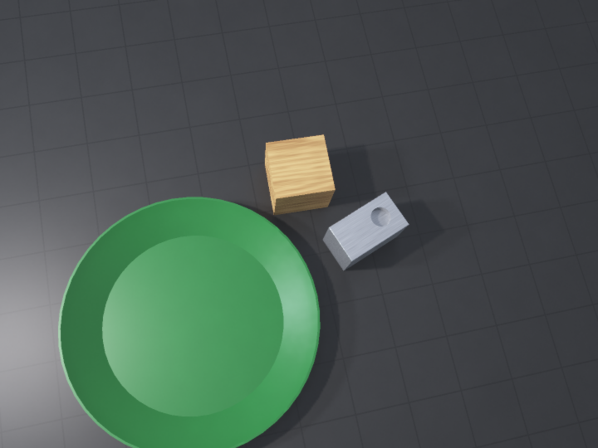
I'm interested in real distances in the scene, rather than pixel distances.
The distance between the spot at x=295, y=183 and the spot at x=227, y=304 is 14 cm.
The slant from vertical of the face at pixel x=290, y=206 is 0°.
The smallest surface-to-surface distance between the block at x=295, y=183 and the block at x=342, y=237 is 3 cm.
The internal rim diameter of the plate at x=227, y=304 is 24 cm.
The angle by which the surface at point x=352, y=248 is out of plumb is 90°.
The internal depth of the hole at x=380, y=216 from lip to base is 1 cm.
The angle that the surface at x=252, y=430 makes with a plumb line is 50°.
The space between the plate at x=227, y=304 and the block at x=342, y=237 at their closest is 3 cm.
